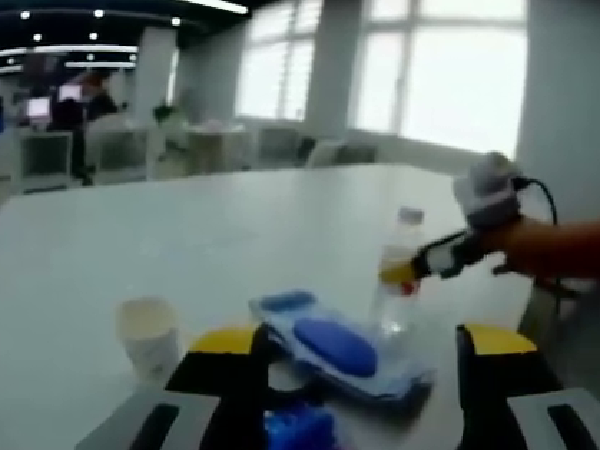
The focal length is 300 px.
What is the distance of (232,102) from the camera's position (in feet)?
15.132

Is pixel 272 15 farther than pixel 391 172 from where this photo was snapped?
Yes

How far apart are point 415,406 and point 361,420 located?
0.063m

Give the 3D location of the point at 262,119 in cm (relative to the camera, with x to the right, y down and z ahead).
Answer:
(-56.3, -146.2, 410.9)

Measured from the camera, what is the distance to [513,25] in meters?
1.586

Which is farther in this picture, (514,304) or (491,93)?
(491,93)

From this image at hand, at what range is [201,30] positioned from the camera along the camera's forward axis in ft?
17.253

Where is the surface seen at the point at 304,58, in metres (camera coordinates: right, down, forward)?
(-0.019, -2.040, 3.363)

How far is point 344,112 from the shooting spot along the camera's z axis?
3.038 meters

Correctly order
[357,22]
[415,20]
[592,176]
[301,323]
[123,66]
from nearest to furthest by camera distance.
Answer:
1. [301,323]
2. [592,176]
3. [415,20]
4. [357,22]
5. [123,66]

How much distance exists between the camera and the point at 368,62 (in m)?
2.726

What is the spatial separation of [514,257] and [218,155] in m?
3.362

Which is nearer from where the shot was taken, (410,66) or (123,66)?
(410,66)

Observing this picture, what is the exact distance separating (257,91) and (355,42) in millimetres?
1819

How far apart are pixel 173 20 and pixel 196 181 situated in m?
4.917

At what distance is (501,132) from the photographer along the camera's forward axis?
190.7cm

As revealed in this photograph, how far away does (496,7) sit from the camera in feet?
5.402

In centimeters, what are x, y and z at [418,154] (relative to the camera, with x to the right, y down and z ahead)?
(105.1, -63.2, 251.5)

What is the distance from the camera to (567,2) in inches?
44.56

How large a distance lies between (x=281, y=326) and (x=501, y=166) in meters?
0.305

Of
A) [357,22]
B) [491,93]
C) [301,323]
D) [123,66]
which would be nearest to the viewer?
[301,323]

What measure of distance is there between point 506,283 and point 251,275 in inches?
19.85

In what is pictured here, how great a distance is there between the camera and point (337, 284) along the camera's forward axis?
518 mm
